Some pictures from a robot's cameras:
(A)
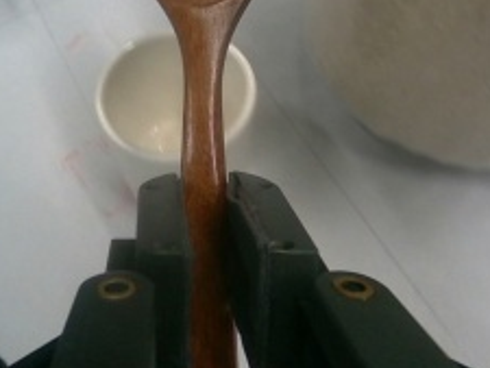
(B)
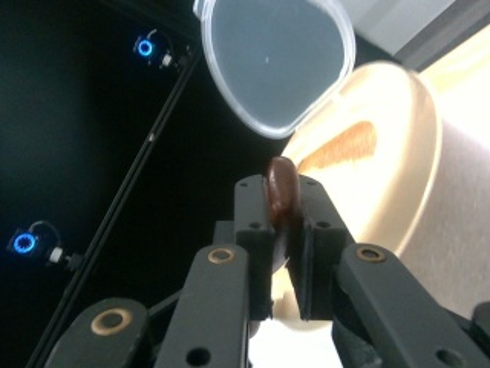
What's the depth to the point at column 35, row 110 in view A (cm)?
Approximately 25.9 centimeters.
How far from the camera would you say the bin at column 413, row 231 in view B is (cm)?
It's 16.0 centimeters away.
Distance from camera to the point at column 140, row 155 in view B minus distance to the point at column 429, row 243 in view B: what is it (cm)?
Around 112.3 centimeters deeper.
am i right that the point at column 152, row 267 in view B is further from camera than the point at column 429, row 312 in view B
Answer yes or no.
Yes.
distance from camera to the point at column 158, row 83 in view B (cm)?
Maybe 141.8 centimeters.
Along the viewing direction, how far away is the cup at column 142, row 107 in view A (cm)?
Depth: 21.9 centimeters.
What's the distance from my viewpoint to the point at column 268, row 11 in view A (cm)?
29.2 centimeters from the camera.
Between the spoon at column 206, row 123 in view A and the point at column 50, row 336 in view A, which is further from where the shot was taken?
My answer is the point at column 50, row 336 in view A.
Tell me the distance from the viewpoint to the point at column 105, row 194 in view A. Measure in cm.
Depth: 23.9 centimeters.
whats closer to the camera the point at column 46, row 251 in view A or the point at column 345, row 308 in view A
Should be the point at column 345, row 308 in view A.
